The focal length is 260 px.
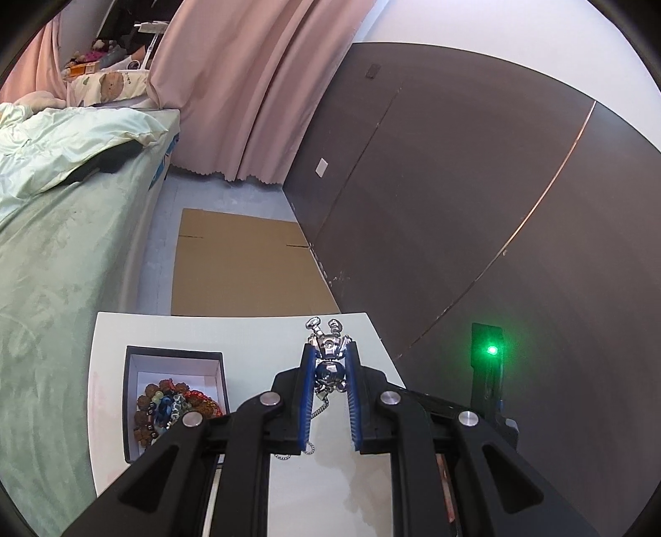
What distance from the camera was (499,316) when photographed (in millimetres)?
552

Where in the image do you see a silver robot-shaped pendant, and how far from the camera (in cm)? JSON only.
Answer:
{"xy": [329, 350], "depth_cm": 12.3}

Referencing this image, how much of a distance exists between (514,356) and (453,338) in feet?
0.645

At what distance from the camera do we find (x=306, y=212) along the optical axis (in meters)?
1.454

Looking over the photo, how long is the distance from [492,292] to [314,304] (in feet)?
2.346

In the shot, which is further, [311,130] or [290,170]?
[290,170]

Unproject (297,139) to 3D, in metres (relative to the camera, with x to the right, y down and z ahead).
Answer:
(-0.213, -0.831, 1.498)

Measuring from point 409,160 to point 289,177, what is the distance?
1.073 m

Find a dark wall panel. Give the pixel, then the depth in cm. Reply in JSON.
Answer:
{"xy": [476, 206], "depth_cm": 62.9}

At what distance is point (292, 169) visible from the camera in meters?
1.676

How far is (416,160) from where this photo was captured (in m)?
0.816

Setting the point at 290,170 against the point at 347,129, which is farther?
the point at 290,170

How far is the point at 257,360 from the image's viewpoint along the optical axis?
12.15 inches

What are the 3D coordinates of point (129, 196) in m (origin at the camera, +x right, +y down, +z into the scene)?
(-0.464, -0.176, 0.443)

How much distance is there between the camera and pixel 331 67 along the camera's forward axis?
121.3 centimetres

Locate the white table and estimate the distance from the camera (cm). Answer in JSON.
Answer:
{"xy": [246, 331], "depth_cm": 33.5}

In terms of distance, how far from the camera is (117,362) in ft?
0.680

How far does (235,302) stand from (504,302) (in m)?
0.882

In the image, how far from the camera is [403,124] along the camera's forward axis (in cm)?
86.5

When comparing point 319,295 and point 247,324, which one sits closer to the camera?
point 247,324

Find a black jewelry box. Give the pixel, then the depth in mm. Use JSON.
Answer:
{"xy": [173, 398], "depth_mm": 192}

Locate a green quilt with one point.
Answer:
(50, 231)
